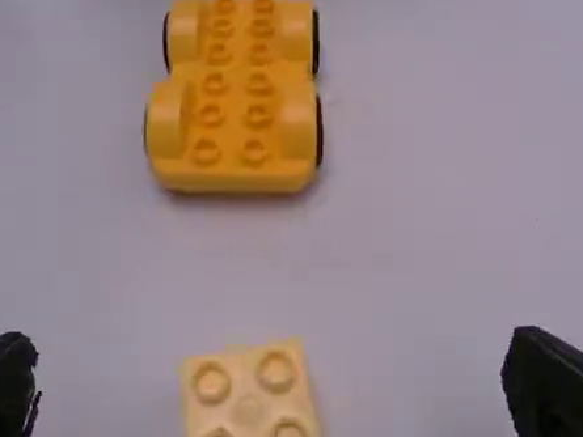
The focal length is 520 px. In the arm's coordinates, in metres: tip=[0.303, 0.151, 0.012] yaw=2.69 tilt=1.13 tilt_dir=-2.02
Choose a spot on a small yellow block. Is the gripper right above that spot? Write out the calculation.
Small yellow block: pixel (256, 416)
Going straight down, the gripper lands at: (272, 412)
Offset right in the image ≈ -0.004 m
Offset up in the image ≈ -0.001 m
Image right, in the arm's axes = (cos(yaw), sin(yaw)) = (cos(2.69), sin(2.69)) = (-0.900, 0.436)
Image up, in the arm's axes = (-sin(yaw), cos(yaw)) = (-0.436, -0.900)
Move = offset right * image right + offset up * image up = -0.004 * (-0.900, 0.436) + (-0.001) * (-0.436, -0.900) = (0.004, -0.001) m
Goal = tip + move = (0.303, 0.151) + (0.004, -0.001) = (0.307, 0.150) m
Distance to move = sqrt(0.004^2 + (-0.001)^2) = 0.004 m
Lined up (within 0.02 m)? 0.004 < 0.02, so yes
